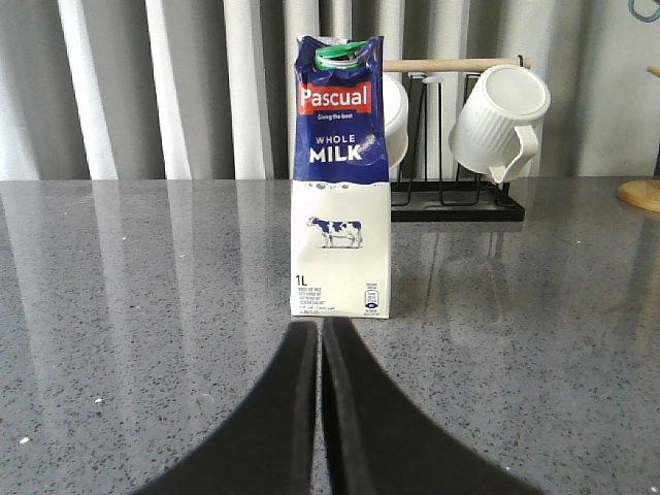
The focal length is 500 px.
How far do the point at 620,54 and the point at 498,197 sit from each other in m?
0.289

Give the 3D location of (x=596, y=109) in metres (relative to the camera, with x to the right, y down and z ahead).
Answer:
(0.385, -0.166, 0.738)

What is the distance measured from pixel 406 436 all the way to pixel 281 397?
21mm

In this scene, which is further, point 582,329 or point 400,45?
point 400,45

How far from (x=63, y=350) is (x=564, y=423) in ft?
1.071

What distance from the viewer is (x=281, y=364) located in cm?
9.0

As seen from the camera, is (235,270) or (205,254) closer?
(235,270)

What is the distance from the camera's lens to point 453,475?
0.201ft

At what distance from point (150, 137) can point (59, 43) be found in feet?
0.581

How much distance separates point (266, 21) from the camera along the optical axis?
705 millimetres

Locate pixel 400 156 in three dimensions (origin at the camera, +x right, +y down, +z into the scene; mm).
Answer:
(79, -78, 575)

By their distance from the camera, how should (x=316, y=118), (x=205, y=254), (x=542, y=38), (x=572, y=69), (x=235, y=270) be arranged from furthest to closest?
1. (x=572, y=69)
2. (x=542, y=38)
3. (x=205, y=254)
4. (x=235, y=270)
5. (x=316, y=118)

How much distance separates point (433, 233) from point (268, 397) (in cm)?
48.3

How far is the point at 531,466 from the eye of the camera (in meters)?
0.255

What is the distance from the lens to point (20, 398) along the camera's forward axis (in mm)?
311

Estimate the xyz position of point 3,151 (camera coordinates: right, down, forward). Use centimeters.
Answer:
(-49.6, -11.2, 77.3)

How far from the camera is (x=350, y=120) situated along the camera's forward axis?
1.099ft

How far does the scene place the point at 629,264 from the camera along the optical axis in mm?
467

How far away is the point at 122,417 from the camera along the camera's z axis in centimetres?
29.3

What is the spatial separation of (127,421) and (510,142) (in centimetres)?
43.2

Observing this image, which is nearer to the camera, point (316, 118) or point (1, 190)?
point (316, 118)

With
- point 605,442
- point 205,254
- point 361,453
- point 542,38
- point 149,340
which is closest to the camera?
point 361,453

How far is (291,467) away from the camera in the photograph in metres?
0.063
